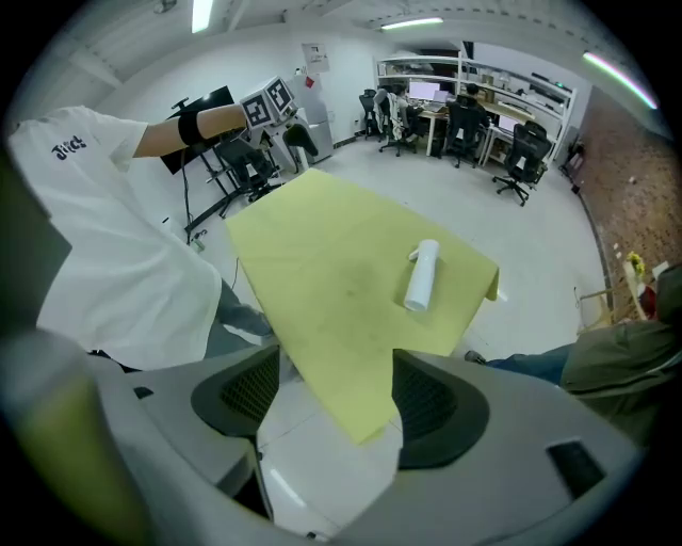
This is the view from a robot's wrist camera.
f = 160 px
- Say the depth of the bottle at (422, 273). Use centimetres. Digits only.
= 34.7
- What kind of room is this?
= An office or lab workspace
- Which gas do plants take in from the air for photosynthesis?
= Carbon dioxide
- What distance is the point at (218, 180) from the camera at in centimetres? Digits only.
= 191.4
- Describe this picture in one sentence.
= A wide fisheye view from a gripper shows a cloth-covered table with an upright-shaped container on it, people standing nearby, and desks with office chairs in the background.
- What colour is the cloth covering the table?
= Yellow
- Depth to the point at (355, 333), please. Use centimetres. Digits only.
= 35.0
